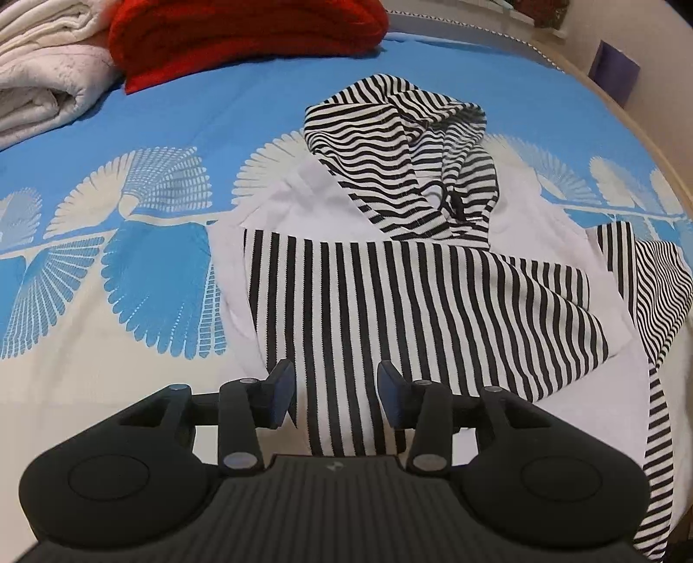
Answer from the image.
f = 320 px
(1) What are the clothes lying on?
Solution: Bed
(2) Answer this for the image: the spot at 372,176 closer to the camera than the striped sleeve at 433,311? Reply YES or NO.
Solution: NO
(3) camera to the small black-and-white striped hooded garment at 389,276 distance pls
Use inches. Tell me briefly.
Solution: Estimated at 11.4 in.
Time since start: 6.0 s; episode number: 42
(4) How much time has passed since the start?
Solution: 6.0 seconds
(5) Which object has the greater depth, the spot at 552,291 or the spot at 501,188? Tell me briefly.
Solution: The farther one is the spot at 501,188.
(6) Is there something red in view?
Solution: Yes, there is a folded red blanket or cloth at the top.
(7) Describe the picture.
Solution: A black gripper faces a black-and-white striped garment laid over white fabric on patterned blue and cream bedding, with folded red and white bedding at the top.
